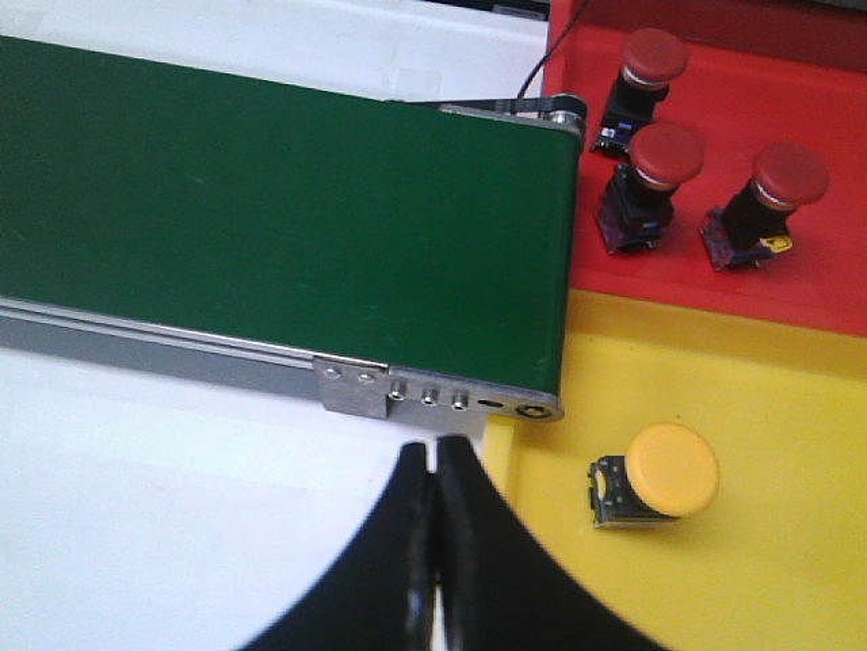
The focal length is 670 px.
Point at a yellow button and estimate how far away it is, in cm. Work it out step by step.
Location: (672, 468)
Edge pixels: (642, 500), (702, 440)
Size in pixels = sqrt((702 - 642)**2 + (500 - 440)**2) = 85 px
True size ~ 3.6 cm
Distance = focal length * true size / size in pixels = 670 * 3.6 / 85 = 28.4 cm
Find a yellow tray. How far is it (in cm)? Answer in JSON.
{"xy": [763, 573], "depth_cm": 32.7}
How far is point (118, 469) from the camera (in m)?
0.34
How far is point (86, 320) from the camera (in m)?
0.30
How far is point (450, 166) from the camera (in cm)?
34.3
